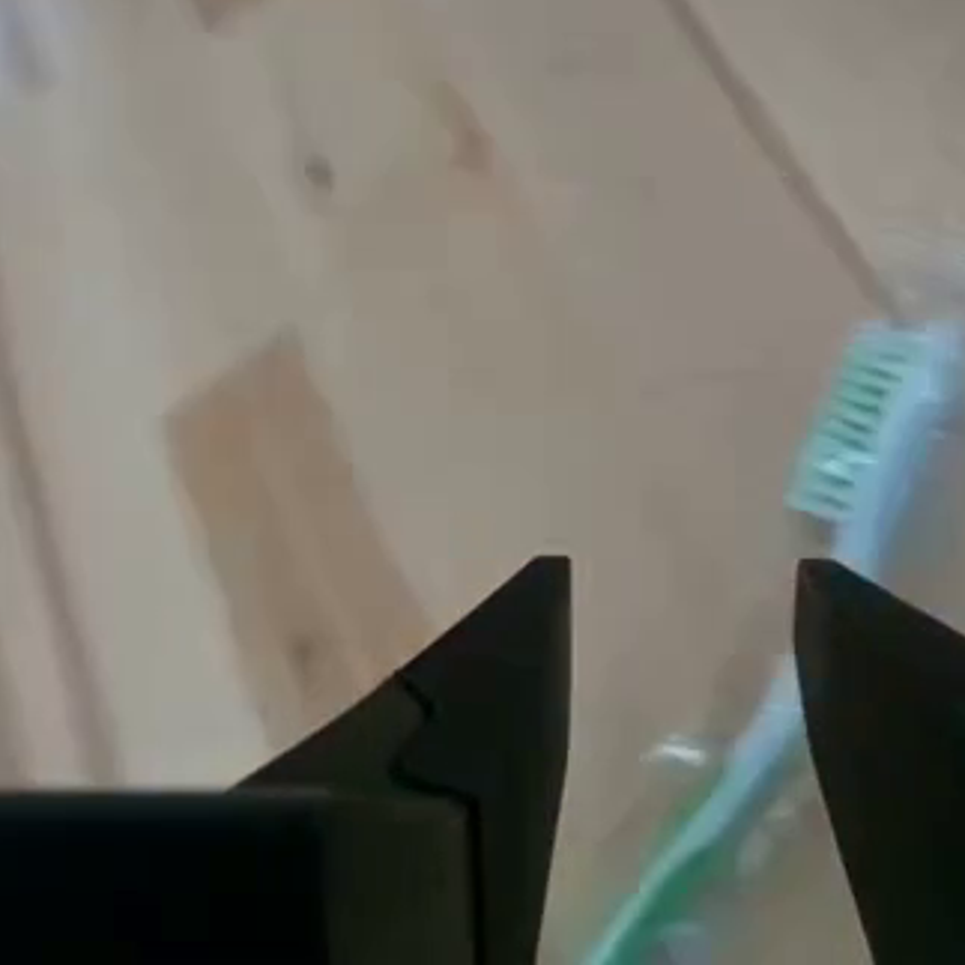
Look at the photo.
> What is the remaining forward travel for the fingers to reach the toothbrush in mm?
35mm
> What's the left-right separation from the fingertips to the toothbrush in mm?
right by 33mm
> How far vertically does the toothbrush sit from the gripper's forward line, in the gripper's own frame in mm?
up by 12mm
